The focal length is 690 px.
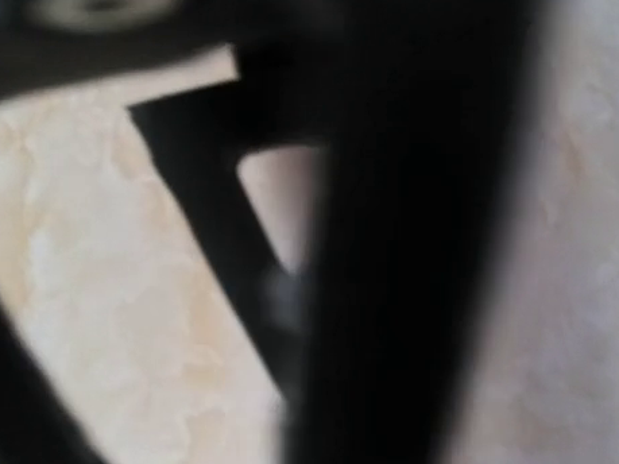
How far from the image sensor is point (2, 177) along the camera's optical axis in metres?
0.180

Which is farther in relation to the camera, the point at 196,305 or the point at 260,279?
the point at 196,305

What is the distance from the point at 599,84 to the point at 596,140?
0.078 feet

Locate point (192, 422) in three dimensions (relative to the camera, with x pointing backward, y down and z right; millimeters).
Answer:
(-172, 49, -30)

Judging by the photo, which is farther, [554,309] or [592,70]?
[592,70]

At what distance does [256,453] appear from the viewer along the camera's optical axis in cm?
17.3

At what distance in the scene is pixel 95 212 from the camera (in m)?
0.186

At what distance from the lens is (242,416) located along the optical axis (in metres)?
0.176

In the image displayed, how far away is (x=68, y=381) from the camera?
168mm

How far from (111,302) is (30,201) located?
37 mm

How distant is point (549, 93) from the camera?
0.229 metres

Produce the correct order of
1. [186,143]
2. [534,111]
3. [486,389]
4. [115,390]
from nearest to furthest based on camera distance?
[186,143] → [115,390] → [486,389] → [534,111]

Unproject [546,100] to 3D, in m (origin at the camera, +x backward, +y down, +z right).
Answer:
(-0.228, -0.045, 0.081)

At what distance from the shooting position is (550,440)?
19.2cm

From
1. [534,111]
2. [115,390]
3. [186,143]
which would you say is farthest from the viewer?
[534,111]

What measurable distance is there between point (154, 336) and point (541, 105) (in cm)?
14.7

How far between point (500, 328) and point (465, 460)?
40mm

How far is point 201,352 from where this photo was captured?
0.178 meters

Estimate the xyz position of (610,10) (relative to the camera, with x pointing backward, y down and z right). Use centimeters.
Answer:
(-24.8, -8.6, 11.7)

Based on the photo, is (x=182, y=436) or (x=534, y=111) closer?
(x=182, y=436)

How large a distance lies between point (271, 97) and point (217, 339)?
7.5 centimetres

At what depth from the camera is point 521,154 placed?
219 mm
